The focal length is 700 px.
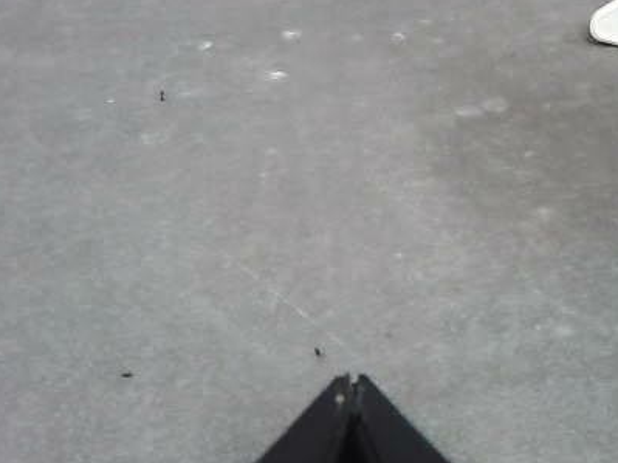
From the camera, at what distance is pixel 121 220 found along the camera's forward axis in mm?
362

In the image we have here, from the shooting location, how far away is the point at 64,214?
1.224ft

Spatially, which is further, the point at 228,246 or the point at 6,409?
the point at 228,246

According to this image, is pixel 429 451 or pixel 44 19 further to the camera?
pixel 44 19

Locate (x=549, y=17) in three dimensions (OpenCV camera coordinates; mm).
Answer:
(180, -160, 526)

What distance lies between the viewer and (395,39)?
20.36 inches

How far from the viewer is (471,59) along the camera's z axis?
47.8 cm

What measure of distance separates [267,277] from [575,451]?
0.486 ft

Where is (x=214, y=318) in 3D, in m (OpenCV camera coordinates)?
(-0.040, 0.037, 0.297)

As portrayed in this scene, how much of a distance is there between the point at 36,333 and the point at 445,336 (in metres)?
0.17

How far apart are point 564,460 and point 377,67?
32.1 centimetres

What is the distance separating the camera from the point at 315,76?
479 millimetres

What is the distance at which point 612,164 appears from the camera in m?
0.36

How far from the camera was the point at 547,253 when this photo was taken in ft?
1.00

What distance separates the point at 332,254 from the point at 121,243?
0.342ft

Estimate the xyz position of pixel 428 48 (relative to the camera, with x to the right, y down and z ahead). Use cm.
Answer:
(8.4, -12.9, 49.9)

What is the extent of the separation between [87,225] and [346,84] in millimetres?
193

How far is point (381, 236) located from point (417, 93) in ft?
0.49

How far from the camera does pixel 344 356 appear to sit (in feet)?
0.89

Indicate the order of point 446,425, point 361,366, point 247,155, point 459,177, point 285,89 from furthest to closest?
1. point 285,89
2. point 247,155
3. point 459,177
4. point 361,366
5. point 446,425

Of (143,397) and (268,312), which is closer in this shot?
(143,397)

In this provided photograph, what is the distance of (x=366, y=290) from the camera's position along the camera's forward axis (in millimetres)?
300

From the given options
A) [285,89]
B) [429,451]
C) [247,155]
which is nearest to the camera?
[429,451]
